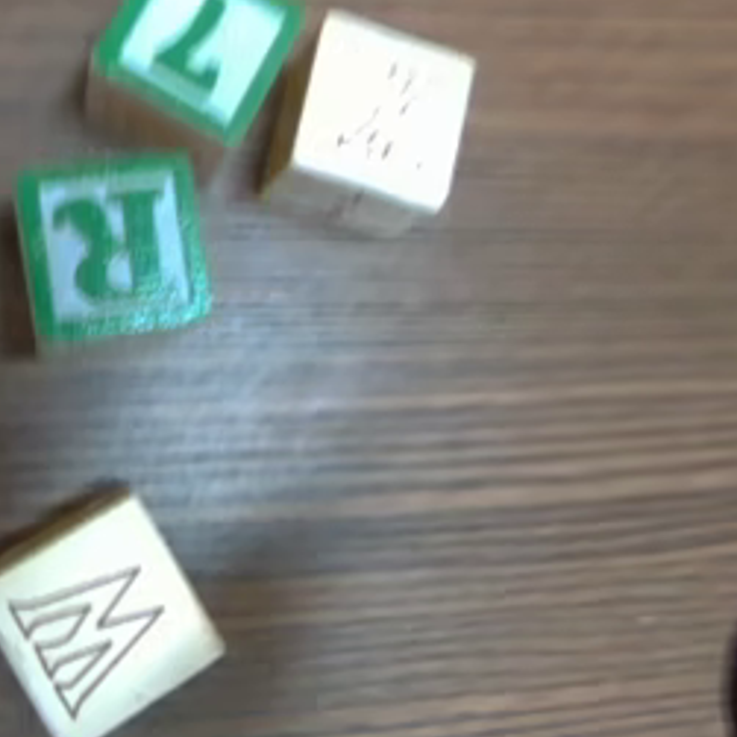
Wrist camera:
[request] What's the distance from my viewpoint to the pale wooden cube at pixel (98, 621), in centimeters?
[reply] 16
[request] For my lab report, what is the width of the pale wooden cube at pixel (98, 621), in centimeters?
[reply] 3
